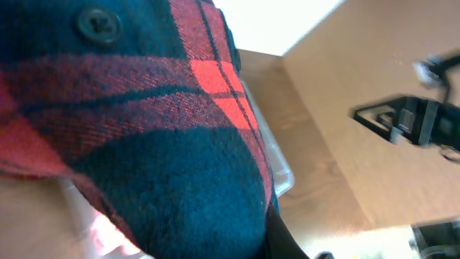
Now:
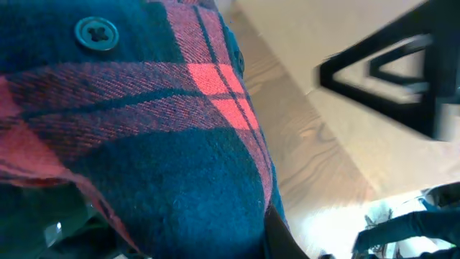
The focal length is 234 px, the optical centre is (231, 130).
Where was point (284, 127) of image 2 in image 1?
[305, 157]
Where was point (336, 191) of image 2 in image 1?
[339, 213]
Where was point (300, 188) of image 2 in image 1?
[312, 202]
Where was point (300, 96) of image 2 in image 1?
[319, 137]
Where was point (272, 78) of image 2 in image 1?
[300, 120]
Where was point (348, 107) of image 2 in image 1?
[355, 152]
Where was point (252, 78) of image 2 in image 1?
[286, 116]
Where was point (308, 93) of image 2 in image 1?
[325, 136]
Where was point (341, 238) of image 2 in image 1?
[338, 247]
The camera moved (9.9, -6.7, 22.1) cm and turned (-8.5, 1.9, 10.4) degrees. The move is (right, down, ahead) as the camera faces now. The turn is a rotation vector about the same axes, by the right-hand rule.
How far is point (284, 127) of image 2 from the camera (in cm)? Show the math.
In image 1: (305, 157)
Lens distortion: small
With the camera's turn undone = (305, 157) rotated by (8.5, -1.9, -10.4) degrees = (297, 109)
Shift in y = 109 - 127 = -18 px
Pixels from centre = 109 - 130 = -21 px
Depth = (focal length * move down - pixels from centre * move ahead) / shift = (234 * (-6.7) - (-21) * 22.1) / (-18) = (-1567.8 - (-464.1)) / (-18) = -1103.7 / (-18) = 61.3 cm
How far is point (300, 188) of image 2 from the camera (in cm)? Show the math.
In image 1: (312, 202)
Lens distortion: small
With the camera's turn undone = (312, 202) rotated by (8.5, -1.9, -10.4) degrees = (309, 151)
Shift in y = 151 - 188 = -37 px
Pixels from centre = 151 - 130 = 21 px
Depth = (focal length * move down - pixels from centre * move ahead) / shift = (234 * (-6.7) - 21 * 22.1) / (-37) = (-1567.8 - 464.1) / (-37) = -2031.9 / (-37) = 54.9 cm
